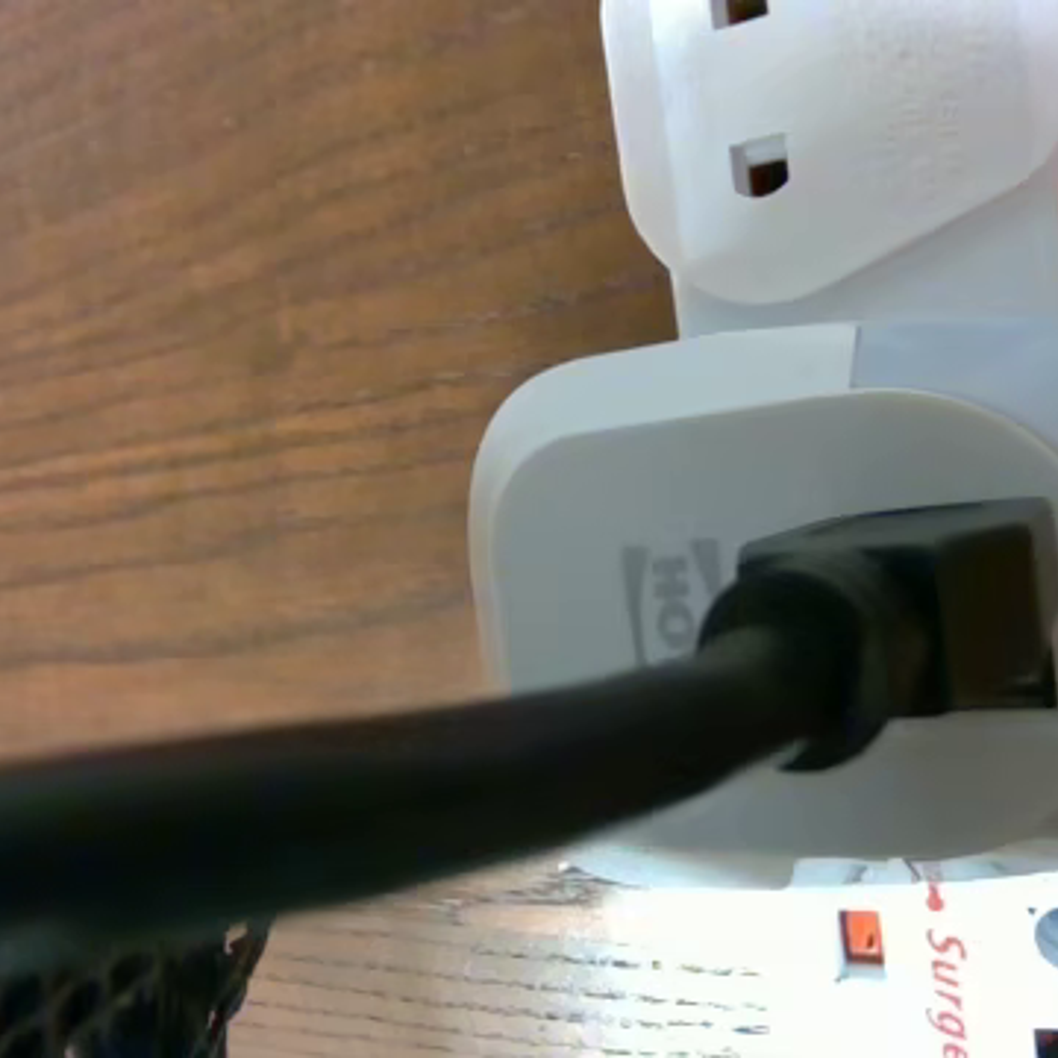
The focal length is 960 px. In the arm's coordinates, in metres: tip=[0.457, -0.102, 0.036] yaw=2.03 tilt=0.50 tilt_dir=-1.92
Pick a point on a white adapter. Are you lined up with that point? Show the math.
White adapter: at (674, 451)
Going straight down, the gripper lands at: (641, 874)
Error right in the image ≈ 0.008 m
Error up in the image ≈ 0.042 m
Image right, in the arm's axes = (cos(yaw), sin(yaw)) = (cos(2.03), sin(2.03)) = (-0.443, 0.896)
Image up, in the arm's axes = (-sin(yaw), cos(yaw)) = (-0.896, -0.443)
Move = error right × image right + error up × image up = 0.008 × (-0.443, 0.896) + 0.042 × (-0.896, -0.443) = (-0.041, -0.011) m
New position = tip + move = (0.457, -0.102) + (-0.041, -0.011) = (0.416, -0.113) m
Length of the move = √((-0.041)² + (-0.011)²) = 0.042 m
Lined up (within 0.02 m)? 0.042 ≥ 0.02, so no
